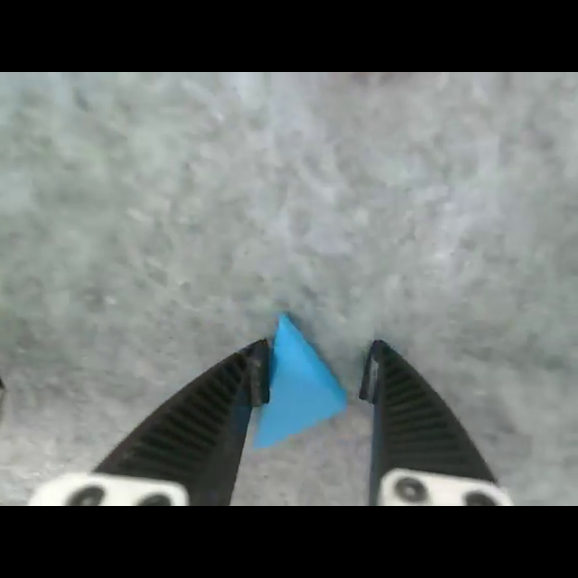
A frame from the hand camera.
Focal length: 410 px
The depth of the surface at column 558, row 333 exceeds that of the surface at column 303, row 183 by 0.8 inches.
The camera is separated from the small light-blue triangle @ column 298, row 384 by 5.2 inches.
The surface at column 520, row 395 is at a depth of 5.6 inches.
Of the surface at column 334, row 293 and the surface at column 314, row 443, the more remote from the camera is the surface at column 314, row 443.
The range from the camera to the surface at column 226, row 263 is 4.8 inches.
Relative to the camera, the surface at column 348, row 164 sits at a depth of 4.3 inches.
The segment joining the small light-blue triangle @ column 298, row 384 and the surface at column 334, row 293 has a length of 1.2 inches.
